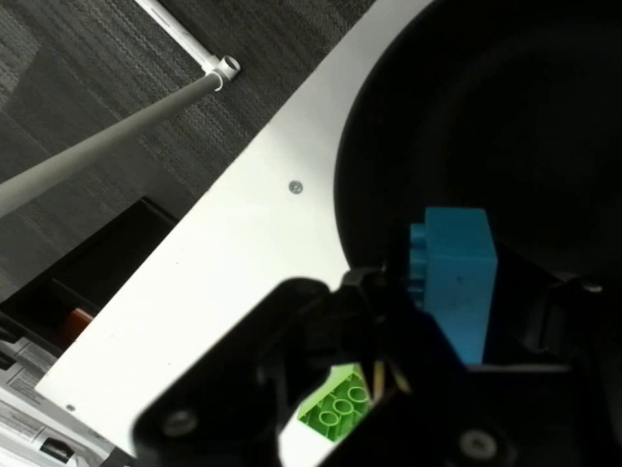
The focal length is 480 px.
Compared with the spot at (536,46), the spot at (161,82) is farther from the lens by 0.98 m.
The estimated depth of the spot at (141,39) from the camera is 1.12 m.
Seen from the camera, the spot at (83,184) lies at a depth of 1.39 m.
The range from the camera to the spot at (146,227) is 1.30 m.
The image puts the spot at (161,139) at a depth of 1.24 m.
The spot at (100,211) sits 1.42 m from the camera.
